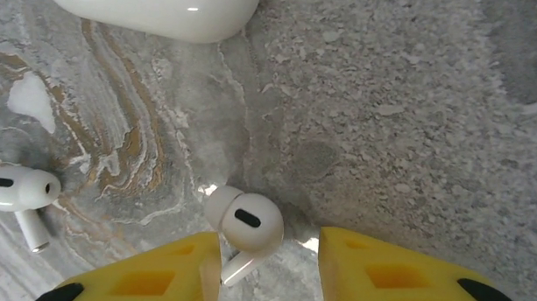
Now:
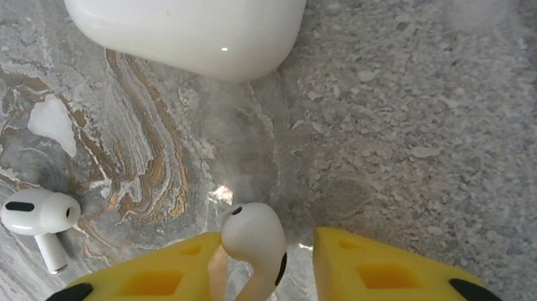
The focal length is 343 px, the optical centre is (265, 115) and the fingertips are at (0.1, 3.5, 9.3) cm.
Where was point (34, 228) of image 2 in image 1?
[14, 204]
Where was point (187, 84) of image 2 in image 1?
[160, 54]
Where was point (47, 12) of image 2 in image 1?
out of view
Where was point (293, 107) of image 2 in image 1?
[261, 71]
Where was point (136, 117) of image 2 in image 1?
[112, 90]
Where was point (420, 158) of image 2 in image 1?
[386, 116]
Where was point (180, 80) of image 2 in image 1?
[153, 50]
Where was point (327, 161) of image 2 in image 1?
[296, 123]
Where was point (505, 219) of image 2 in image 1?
[469, 172]
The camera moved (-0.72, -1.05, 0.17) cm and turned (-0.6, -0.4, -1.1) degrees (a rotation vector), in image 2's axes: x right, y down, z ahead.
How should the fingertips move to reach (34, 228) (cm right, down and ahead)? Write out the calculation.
Same point in image 1: (14, 204)
Lens distortion: small
Corrected for the turn = (14, 204) rotated by (0.6, 0.4, 1.1) degrees = (17, 195)
Shift in y = 195 - 228 = -33 px
Pixels from centre = 195 - 115 = 80 px
Depth = (focal length * move down - pixels from centre * move ahead) / shift = (343 * (-1.05) - 80 * 0.17) / (-33) = (-360.15 - 13.6) / (-33) = -373.75 / (-33) = 11.3 cm
Right of the camera = (x - centre x) * depth / focal length = (34 - 265) * 11.3 / 343 = -7.6 cm
Down from the camera = (y - centre y) * depth / focal length = (228 - 115) * 11.3 / 343 = 3.7 cm
Offset = (right, down, depth) - fingertips = (-7.6, 3.7, 11.3) - (0.1, 3.5, 9.3) = (-7.7, 0.2, 2.0) cm
Between the fingers? no
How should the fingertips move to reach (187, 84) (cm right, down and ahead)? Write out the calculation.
Same point in image 1: (160, 54)
Lens distortion: small
Corrected for the turn = (160, 54) rotated by (0.6, 0.4, 1.1) degrees = (164, 48)
Shift in y = 48 - 84 = -36 px
Pixels from centre = 48 - 115 = -67 px
Depth = (focal length * move down - pixels from centre * move ahead) / shift = (343 * (-1.05) - (-67) * 0.17) / (-36) = (-360.15 - (-11.39)) / (-36) = -348.76 / (-36) = 9.7 cm
Right of the camera = (x - centre x) * depth / focal length = (187 - 265) * 9.7 / 343 = -2.2 cm
Down from the camera = (y - centre y) * depth / focal length = (84 - 115) * 9.7 / 343 = -0.9 cm
Offset = (right, down, depth) - fingertips = (-2.2, -0.9, 9.7) - (0.1, 3.5, 9.3) = (-2.3, -4.4, 0.4) cm
Between the fingers? no
